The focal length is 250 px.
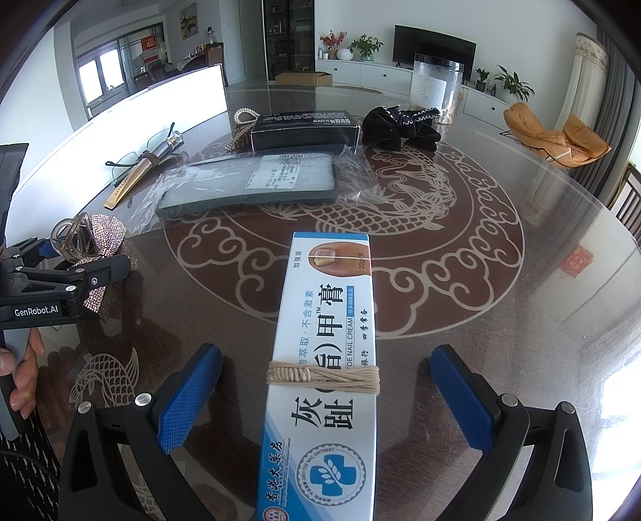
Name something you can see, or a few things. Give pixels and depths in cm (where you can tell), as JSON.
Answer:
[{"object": "black scrunchie", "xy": [397, 128], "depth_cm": 21.8}, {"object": "blue-and-white ointment box", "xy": [325, 361], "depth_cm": 8.8}, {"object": "clear jar", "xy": [437, 88]}]

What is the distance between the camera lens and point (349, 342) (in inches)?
3.66

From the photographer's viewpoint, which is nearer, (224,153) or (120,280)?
(120,280)

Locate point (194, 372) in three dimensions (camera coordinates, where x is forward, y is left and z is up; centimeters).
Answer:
(8.1, 5.2, -3.9)

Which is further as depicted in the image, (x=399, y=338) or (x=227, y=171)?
(x=227, y=171)

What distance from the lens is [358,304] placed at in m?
0.103

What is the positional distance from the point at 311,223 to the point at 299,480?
0.492ft

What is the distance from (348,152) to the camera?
21.3cm

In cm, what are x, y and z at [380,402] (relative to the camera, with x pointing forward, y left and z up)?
(10.0, -2.6, -6.0)

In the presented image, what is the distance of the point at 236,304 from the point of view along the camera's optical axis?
0.131 m

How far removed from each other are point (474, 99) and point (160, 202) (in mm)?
2834

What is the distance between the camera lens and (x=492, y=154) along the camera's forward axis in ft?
0.892

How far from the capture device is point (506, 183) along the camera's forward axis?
22.2 cm

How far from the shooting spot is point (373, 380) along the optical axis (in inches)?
3.25

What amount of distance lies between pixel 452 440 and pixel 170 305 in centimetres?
17.3

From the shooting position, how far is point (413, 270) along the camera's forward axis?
14.4 centimetres

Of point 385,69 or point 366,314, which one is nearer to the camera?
point 366,314

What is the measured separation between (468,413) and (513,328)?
85 millimetres
